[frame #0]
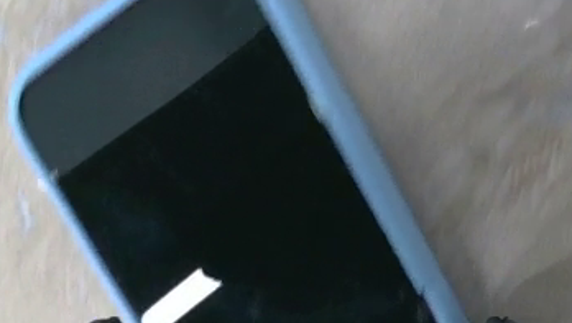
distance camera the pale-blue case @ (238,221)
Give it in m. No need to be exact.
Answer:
~0.16 m
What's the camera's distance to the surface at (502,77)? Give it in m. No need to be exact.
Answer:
~0.14 m
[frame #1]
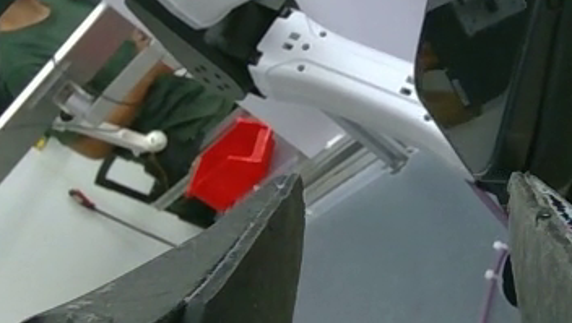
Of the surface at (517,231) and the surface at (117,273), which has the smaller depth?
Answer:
The surface at (517,231)
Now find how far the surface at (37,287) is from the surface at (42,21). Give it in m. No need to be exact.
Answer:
~1.32 m
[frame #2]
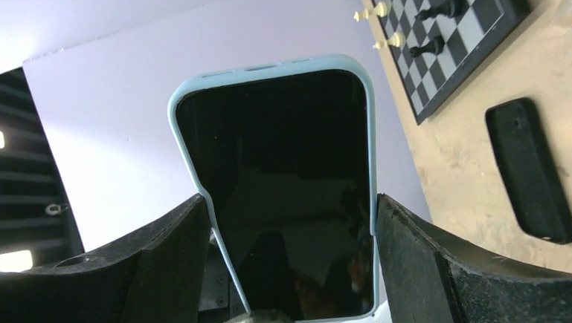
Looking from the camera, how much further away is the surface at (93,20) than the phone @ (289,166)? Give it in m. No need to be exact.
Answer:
~0.68 m
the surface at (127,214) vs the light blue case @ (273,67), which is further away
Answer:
The surface at (127,214)
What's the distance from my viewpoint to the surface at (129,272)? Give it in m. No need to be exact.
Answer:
~0.07 m
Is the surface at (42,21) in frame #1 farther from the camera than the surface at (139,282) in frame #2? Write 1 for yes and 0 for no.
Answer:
1
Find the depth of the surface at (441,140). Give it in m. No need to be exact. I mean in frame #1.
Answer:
~0.50 m
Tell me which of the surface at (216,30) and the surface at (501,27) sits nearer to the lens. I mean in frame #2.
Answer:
The surface at (501,27)
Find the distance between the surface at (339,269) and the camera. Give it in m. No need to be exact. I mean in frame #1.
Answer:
~0.86 m
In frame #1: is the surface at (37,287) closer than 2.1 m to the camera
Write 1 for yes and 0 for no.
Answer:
0
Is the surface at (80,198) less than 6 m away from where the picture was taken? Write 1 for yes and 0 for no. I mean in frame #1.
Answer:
1
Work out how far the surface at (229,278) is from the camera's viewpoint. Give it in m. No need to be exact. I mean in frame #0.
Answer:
~0.16 m
